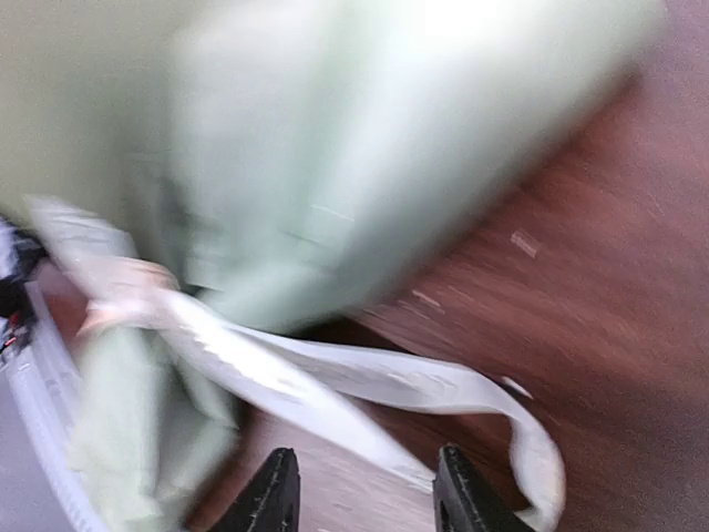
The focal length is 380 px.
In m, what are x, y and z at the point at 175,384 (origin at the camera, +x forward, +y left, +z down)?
(0.179, 0.099, 0.065)

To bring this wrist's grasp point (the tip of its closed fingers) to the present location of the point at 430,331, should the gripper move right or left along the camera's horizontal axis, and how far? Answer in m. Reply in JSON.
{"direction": "right", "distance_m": 0.031}

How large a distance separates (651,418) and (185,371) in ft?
0.744

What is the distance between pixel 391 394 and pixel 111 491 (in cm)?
17.6

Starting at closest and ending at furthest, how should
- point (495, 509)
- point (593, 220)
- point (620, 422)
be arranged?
point (495, 509) < point (620, 422) < point (593, 220)

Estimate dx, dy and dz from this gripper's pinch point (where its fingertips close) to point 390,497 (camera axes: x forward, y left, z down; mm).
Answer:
(57, -12, 52)

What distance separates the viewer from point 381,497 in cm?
15.1

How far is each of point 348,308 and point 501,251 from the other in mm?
79

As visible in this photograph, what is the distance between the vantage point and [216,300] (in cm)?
17.1

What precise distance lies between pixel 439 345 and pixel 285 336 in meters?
0.079

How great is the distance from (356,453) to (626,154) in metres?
0.201

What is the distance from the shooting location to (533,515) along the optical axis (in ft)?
0.403

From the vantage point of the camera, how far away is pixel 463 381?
15.3 cm

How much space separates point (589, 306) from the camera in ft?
0.471

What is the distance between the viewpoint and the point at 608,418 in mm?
126

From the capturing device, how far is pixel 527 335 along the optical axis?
0.496ft

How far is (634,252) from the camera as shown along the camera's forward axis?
141 mm

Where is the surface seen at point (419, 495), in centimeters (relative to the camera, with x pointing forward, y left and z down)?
(14.5, -2.7, 10.4)

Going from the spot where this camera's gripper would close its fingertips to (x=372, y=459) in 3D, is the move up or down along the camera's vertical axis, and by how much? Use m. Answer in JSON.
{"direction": "down", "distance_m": 0.035}

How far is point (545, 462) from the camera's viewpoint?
0.130 metres

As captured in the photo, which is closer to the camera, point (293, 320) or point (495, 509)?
point (495, 509)

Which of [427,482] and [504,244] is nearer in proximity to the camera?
[427,482]

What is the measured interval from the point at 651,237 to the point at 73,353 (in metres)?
0.446

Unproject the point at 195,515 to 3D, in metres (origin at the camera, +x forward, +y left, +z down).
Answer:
(0.181, 0.102, 0.156)

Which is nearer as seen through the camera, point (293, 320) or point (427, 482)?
point (427, 482)

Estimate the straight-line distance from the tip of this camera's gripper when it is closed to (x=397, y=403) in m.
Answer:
0.067

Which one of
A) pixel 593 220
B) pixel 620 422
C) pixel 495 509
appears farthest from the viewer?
pixel 593 220
